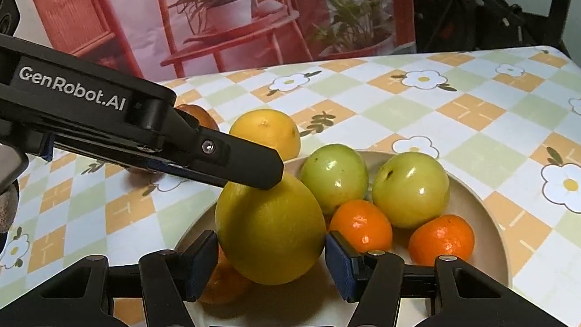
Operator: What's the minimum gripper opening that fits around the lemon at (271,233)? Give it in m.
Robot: I'd say 0.045 meters.
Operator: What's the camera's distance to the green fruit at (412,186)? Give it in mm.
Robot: Its depth is about 167 millimeters.
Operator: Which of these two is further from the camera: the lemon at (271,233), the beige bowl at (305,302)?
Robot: The beige bowl, I'd say.
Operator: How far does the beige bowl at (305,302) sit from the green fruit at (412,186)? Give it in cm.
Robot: It's about 8.8 centimeters.
